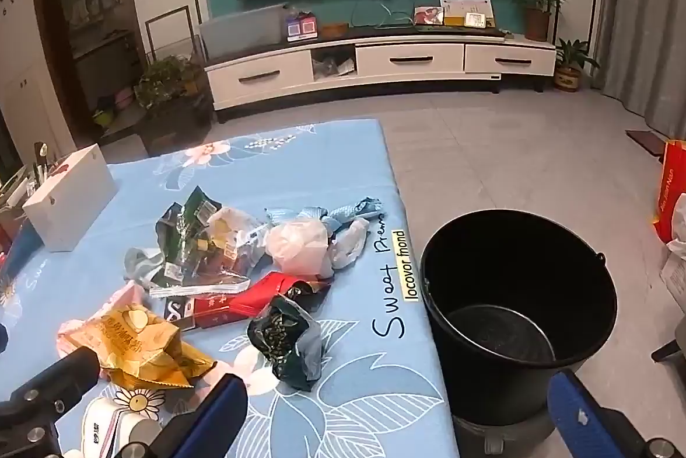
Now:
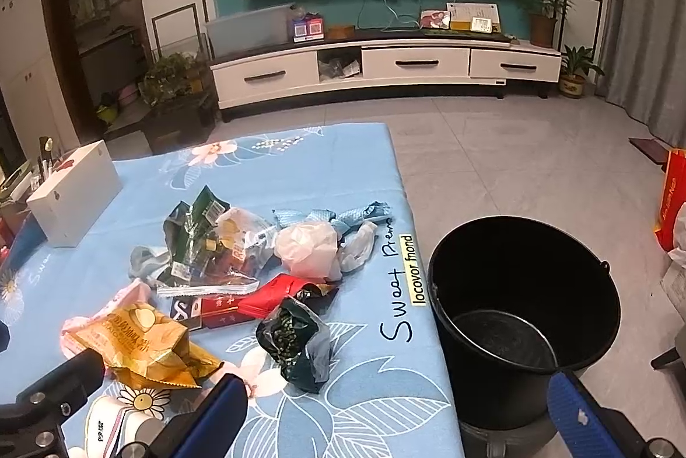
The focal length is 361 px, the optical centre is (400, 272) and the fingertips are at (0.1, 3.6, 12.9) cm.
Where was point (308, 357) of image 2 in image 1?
[299, 355]
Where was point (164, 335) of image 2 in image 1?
[156, 335]
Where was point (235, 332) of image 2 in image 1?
[229, 331]
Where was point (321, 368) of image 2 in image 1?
[313, 366]
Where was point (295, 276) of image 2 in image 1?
[286, 274]
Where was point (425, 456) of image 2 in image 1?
[418, 453]
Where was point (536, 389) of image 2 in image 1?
[534, 385]
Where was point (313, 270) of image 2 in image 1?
[304, 268]
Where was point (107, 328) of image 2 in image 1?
[100, 329]
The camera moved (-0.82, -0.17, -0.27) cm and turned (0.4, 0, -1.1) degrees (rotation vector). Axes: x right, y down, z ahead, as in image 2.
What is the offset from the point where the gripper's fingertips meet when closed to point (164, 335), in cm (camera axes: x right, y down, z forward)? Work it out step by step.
In image 1: (156, 335)
Lens distortion: too large to triangulate
Depth by eye ≈ 25.9 cm
Right of the camera ≈ -20.4 cm
Down from the camera ≈ 5.4 cm
Offset = (right, down, depth) - fingertips = (-20.4, 5.4, 25.9) - (0.1, 3.6, 12.9) = (-20.5, 1.8, 13.0) cm
Would the fingertips close on that exact spot? no
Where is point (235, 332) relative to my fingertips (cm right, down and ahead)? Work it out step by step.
In image 1: (229, 331)
Lens distortion: too large to triangulate
Depth by eye ≈ 33.5 cm
Right of the camera ≈ -16.7 cm
Down from the camera ≈ 6.0 cm
Offset = (right, down, depth) - fingertips = (-16.7, 6.0, 33.5) - (0.1, 3.6, 12.9) = (-16.8, 2.4, 20.6) cm
Would the fingertips close on that exact spot? no
